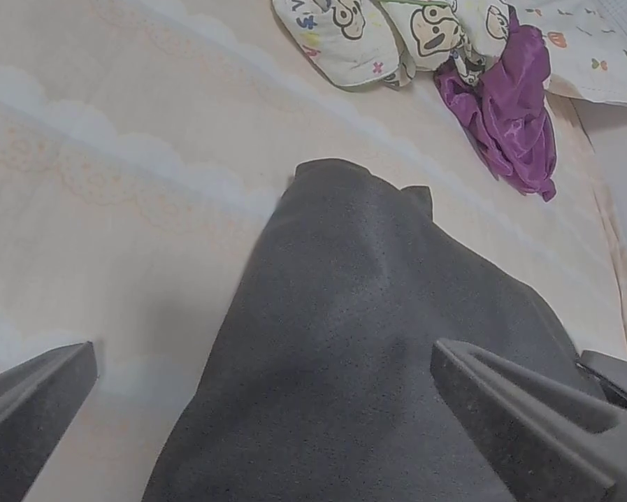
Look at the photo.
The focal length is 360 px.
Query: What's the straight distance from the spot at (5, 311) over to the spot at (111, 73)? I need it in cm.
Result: 9.6
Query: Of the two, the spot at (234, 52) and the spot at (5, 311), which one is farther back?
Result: spot at (234, 52)
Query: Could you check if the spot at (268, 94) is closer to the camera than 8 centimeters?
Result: No
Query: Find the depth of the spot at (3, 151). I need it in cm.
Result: 8.8
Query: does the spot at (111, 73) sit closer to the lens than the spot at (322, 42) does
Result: Yes
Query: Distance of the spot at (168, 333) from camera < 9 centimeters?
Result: No
